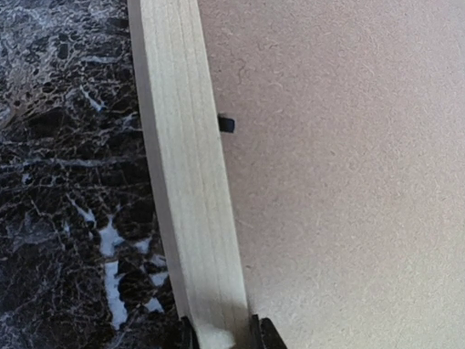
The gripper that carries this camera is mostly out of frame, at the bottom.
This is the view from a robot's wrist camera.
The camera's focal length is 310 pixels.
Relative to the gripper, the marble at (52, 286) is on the left.
